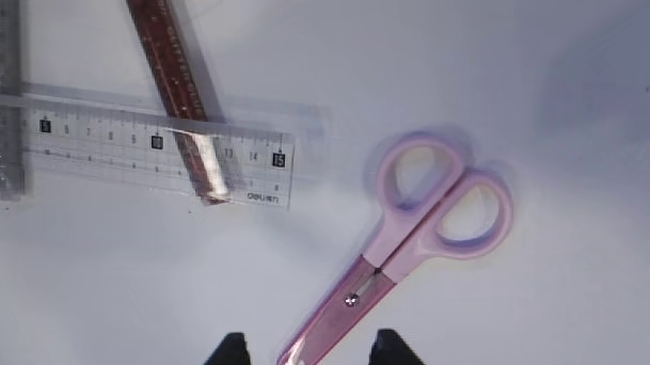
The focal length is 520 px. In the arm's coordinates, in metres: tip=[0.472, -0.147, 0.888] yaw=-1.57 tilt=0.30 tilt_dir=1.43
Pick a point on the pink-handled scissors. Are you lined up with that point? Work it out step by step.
Pink-handled scissors: at (405, 251)
Going straight down, the gripper lands at: (371, 213)
Error right in the picture ≈ 0.015 m
Error up in the picture ≈ -0.012 m
Picture right, in the arm's axes = (cos(yaw), sin(yaw)) = (cos(-1.57), sin(-1.57)) = (0.001, -1.000)
Picture up, in the arm's axes = (-sin(yaw), cos(yaw)) = (1.000, 0.001)
Move = error right * picture right + error up * picture up = 0.015 * (0.001, -1.000) + (-0.012) * (1.000, 0.001) = (-0.012, -0.015) m
Goal = tip + move = (0.472, -0.147) + (-0.012, -0.015) = (0.460, -0.162) m
Length of the move = sqrt((-0.012)^2 + (-0.015)^2) = 0.019 m
Lined up (within 0.02 m)? 0.019 < 0.02, so yes
